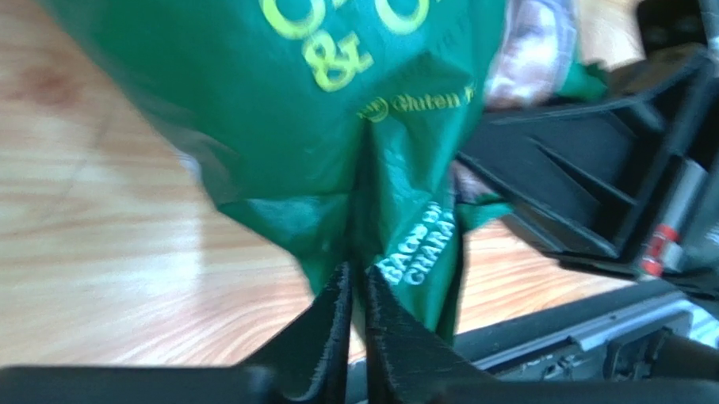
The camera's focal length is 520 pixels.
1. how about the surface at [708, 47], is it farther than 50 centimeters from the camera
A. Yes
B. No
B
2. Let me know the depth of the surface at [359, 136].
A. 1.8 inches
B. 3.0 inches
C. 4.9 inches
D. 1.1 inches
C
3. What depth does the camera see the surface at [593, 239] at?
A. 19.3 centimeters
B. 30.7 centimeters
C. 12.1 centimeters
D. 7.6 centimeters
A
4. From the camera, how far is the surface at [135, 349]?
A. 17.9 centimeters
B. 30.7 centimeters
A
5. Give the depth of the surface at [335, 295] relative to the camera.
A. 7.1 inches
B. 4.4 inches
B
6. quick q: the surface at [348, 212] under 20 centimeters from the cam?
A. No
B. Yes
B
